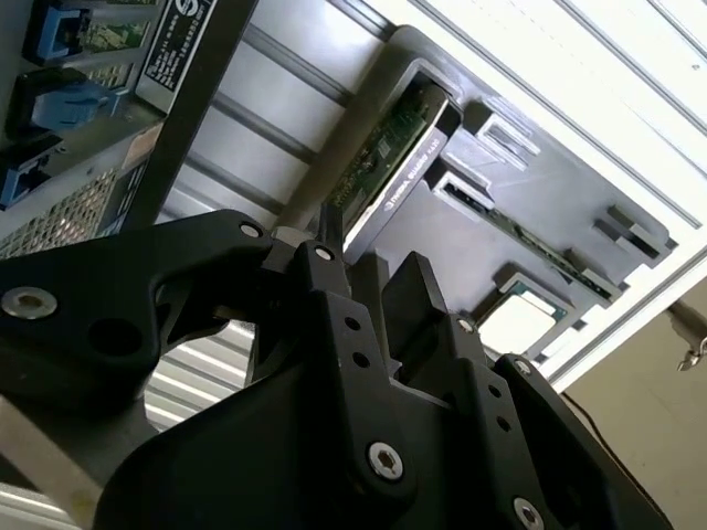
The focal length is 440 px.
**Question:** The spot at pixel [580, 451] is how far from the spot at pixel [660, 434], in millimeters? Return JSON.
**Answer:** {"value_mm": 2094}

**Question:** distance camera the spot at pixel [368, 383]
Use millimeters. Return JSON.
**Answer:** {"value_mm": 74}

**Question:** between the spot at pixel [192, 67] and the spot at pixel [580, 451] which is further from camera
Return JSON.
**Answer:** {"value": "spot at pixel [192, 67]"}

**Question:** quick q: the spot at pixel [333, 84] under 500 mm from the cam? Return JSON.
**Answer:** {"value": true}

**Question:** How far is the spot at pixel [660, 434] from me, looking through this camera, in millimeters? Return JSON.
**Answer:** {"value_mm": 1706}

